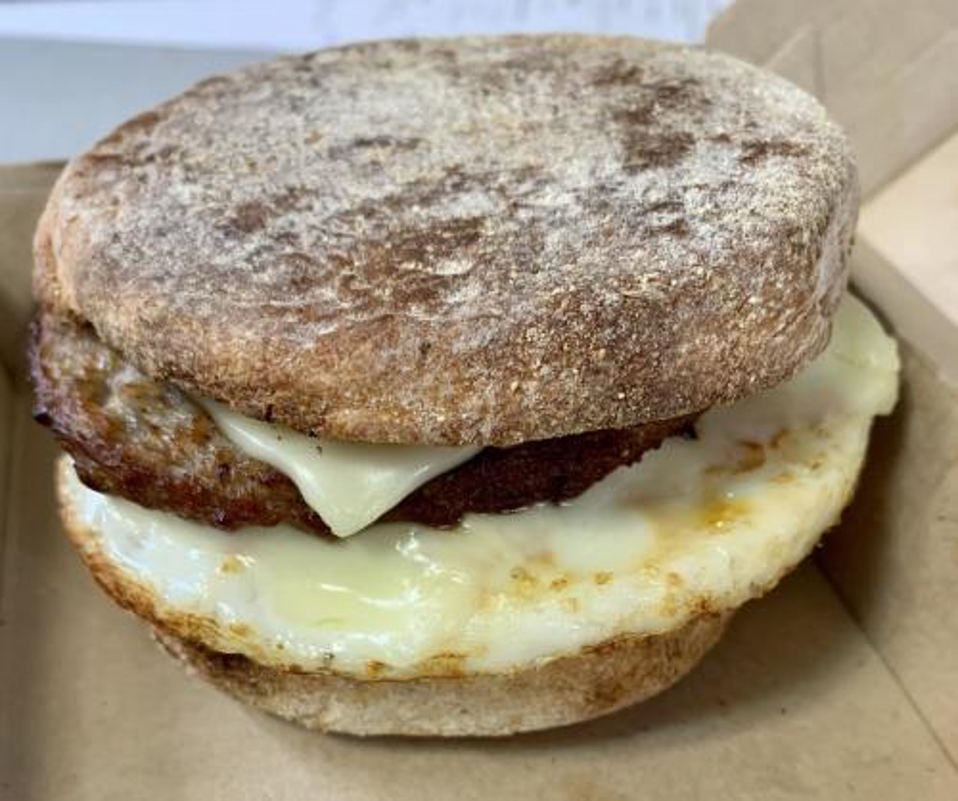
The range from the camera to point column 255, row 533 is 8.9 inches.
The range from the camera to the sausage patty is 8.7 inches.
The range from the camera to point column 874, row 503 is 10.3 inches.
The range from the camera to point column 558, row 58 is 10.4 inches.
The range from the camera to point column 652, row 273 is 8.1 inches.
In the real scene, point column 255, row 533 and the sausage patty at column 250, row 491 are separated by 0.4 inches, point to point.
The estimated distance from point column 652, row 273 to point column 558, row 58 is 2.7 inches.
